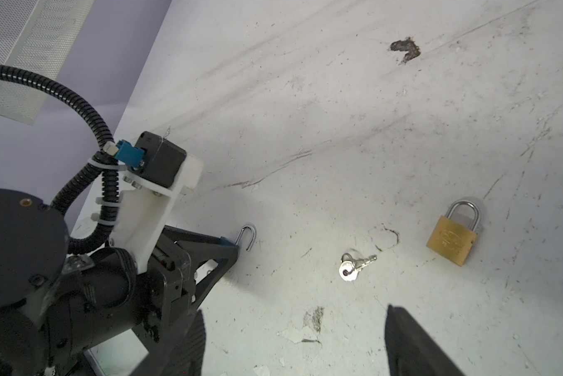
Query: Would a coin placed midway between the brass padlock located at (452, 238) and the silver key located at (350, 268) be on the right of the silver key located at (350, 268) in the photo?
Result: Yes.
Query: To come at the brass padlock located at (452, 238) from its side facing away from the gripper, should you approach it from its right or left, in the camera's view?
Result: Right.
